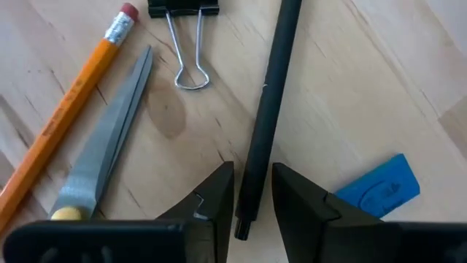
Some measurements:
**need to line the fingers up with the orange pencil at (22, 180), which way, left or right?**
left

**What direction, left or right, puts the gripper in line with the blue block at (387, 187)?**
right

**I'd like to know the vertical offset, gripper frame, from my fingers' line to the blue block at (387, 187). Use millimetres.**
8 mm down

